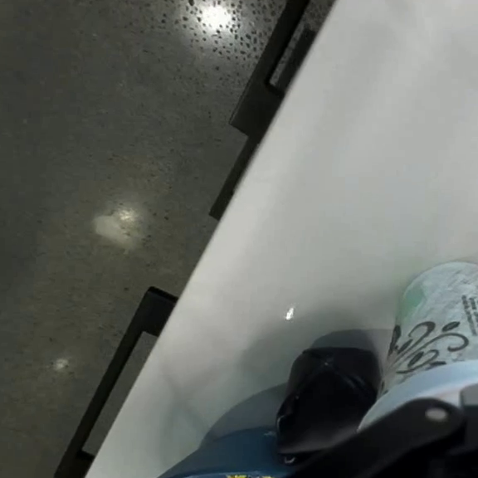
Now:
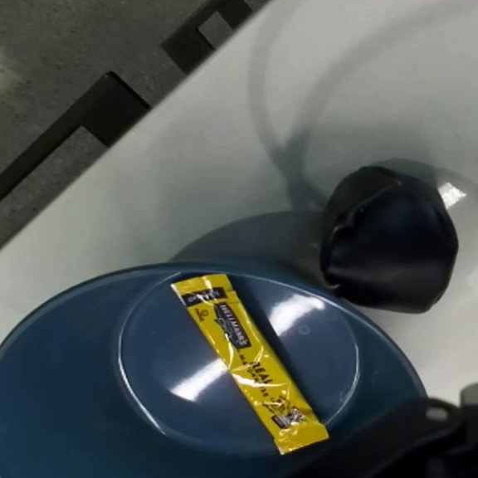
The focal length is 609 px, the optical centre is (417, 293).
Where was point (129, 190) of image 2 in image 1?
[156, 405]
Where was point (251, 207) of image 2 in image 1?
[242, 393]
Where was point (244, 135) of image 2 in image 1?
[216, 349]
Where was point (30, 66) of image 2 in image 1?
[146, 226]
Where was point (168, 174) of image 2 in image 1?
[177, 388]
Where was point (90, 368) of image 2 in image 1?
out of view
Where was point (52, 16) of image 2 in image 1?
[151, 182]
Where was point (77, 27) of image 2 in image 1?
[171, 184]
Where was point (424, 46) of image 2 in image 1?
[316, 254]
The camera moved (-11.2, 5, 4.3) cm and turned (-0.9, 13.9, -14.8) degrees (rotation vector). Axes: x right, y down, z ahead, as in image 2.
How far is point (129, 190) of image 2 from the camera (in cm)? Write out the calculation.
In image 1: (156, 405)
Lens distortion: small
Without the rotation = (156, 405) rotated by (0.9, -13.9, 14.8) degrees = (-65, 310)
Parallax in x = -65 - 129 = -194 px
Pixels from centre = -65 - 417 = -482 px
Depth = (focal length * move right - pixels from centre * move ahead) / parallax = (609 * (-11.2) - (-482) * 4.3) / (-194) = (-6820.8 - (-2072.6)) / (-194) = -4748.2 / (-194) = 24.5 cm
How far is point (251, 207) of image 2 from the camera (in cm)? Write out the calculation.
In image 1: (242, 393)
Lens distortion: small
Without the rotation = (242, 393) rotated by (0.9, -13.9, 14.8) degrees = (47, 320)
Parallax in x = 47 - 251 = -204 px
Pixels from centre = 47 - 417 = -370 px
Depth = (focal length * move right - pixels from centre * move ahead) / parallax = (609 * (-11.2) - (-370) * 4.3) / (-204) = (-6820.8 - (-1591)) / (-204) = -5229.8 / (-204) = 25.6 cm
